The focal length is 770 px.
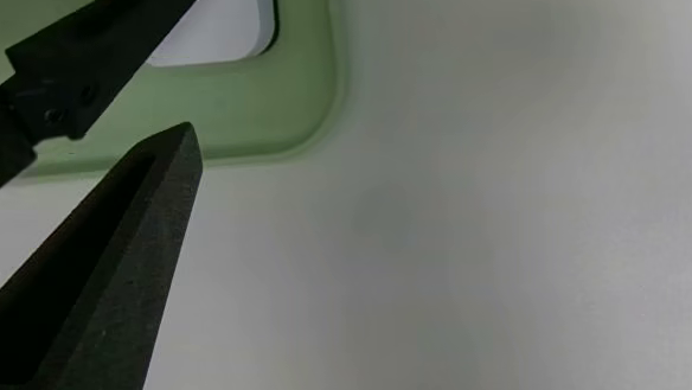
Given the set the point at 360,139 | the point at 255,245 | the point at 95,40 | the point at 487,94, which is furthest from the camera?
the point at 255,245

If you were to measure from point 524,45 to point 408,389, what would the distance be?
0.151 metres

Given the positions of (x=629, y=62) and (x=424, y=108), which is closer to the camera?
(x=629, y=62)

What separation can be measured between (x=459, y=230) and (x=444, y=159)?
0.029m

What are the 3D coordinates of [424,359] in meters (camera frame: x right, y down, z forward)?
(0.034, 0.069, 0.323)

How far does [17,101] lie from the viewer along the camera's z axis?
0.700 ft

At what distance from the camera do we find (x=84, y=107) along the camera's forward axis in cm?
22.4

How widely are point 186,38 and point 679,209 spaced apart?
0.658 feet

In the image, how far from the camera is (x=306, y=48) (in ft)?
1.045

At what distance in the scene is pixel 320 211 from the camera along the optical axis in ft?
1.081

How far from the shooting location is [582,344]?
0.297 metres

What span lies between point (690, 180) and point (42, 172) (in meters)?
0.288

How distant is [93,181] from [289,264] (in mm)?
104

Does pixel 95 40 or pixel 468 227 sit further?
pixel 468 227

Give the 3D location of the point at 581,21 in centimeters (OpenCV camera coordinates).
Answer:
(8.8, -6.5, 27.9)

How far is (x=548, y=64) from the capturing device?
286 mm

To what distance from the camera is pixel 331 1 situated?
30.9 cm

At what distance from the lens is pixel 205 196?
13.72 inches

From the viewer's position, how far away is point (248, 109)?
1.091 ft

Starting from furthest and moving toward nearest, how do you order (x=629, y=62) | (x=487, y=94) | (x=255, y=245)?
(x=255, y=245) → (x=487, y=94) → (x=629, y=62)

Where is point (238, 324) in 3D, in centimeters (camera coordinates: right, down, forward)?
(-4.7, 5.8, 35.3)

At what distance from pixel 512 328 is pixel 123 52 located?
0.590 feet

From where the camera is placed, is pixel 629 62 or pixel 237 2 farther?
pixel 237 2
